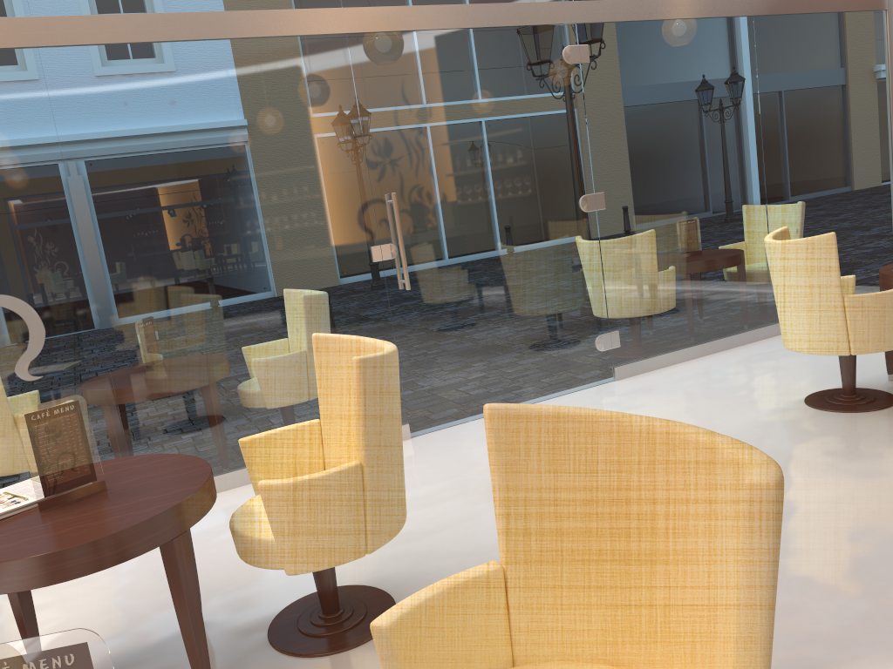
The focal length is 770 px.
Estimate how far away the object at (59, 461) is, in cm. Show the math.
Endpoints: (46, 407), (73, 501)
Real size ≈ 31.4 cm
Size in pixels = √((73 - 46)² + (501 - 407)²) = 98 px
Depth = focal length × real size / size in pixels = 770 × 31.4 / 98 = 246.7 cm
